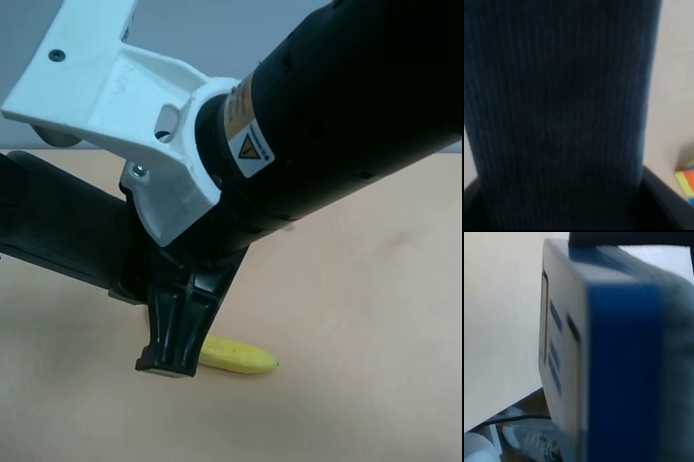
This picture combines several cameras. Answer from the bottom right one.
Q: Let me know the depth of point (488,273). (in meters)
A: Somewhere near 0.485m.
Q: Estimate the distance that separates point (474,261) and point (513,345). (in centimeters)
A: Just about 9.1cm.
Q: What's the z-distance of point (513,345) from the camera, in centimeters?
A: The camera is 50.8cm from point (513,345).
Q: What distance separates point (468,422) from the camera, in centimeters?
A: About 45.9cm from the camera.
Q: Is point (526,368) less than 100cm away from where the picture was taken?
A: Yes
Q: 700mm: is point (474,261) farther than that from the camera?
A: No
